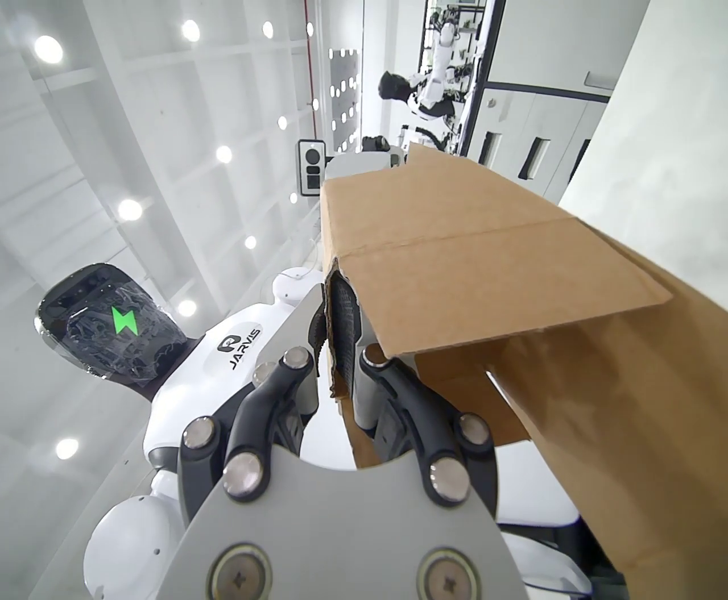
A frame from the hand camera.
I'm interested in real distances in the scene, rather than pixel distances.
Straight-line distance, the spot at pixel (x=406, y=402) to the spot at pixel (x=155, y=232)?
499.9 centimeters.
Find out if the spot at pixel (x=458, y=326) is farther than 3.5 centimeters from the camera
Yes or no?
Yes.
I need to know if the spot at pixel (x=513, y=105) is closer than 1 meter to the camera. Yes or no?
Yes.
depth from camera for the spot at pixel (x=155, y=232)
399.8 centimeters.
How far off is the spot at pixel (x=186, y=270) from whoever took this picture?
433.2 centimeters.
